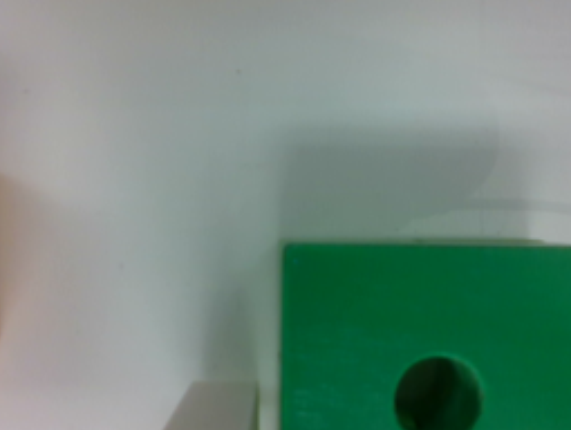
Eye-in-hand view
Input: What's the depth to the green block located at (437, 366)? In inches, please. Not visible? Then just say absent.
Output: ~5.1 in
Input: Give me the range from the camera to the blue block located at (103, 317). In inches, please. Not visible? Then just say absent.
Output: absent
Input: Depth of pixel (384, 341) from the viewer? In inches, please.
Output: ~4.4 in
Input: Give me the direct distance from pixel (363, 251) to pixel (135, 23). In inches, please.
Output: ~2.6 in
